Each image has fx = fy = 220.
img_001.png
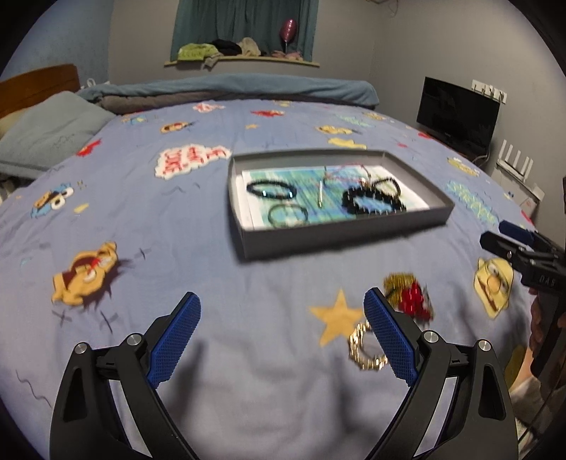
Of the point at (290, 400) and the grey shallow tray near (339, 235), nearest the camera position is the point at (290, 400).
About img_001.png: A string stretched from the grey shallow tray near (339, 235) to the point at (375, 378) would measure 13 centimetres.
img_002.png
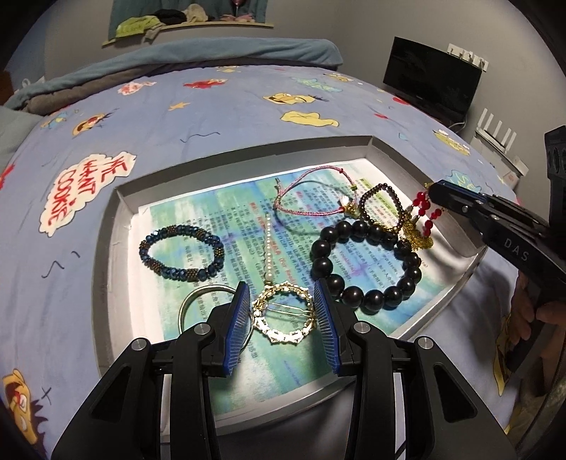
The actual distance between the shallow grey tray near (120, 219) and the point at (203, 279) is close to 10 centimetres.
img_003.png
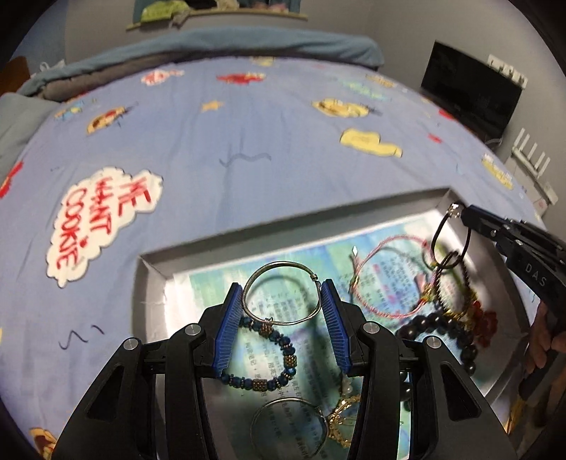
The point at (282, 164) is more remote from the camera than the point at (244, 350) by 11 centimetres.
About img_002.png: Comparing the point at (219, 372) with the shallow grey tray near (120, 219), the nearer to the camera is the point at (219, 372).
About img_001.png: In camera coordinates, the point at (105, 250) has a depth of 19 centimetres.
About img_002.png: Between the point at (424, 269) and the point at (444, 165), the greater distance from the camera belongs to the point at (444, 165).
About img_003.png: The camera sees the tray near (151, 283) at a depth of 12 centimetres.
